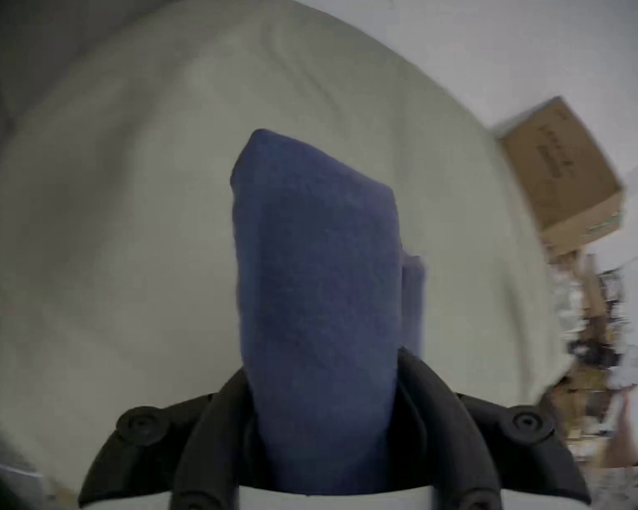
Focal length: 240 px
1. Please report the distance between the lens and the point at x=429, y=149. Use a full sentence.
Along the camera's viewing axis, the point at x=429, y=149 is 41.4 cm out.
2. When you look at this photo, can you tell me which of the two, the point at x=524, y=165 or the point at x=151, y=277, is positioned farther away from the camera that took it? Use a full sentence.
Of the two, the point at x=524, y=165 and the point at x=151, y=277, the farther is the point at x=524, y=165.
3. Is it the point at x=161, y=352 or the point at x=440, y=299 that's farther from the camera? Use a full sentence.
When the point at x=161, y=352 and the point at x=440, y=299 are compared by camera distance, the farther is the point at x=440, y=299.
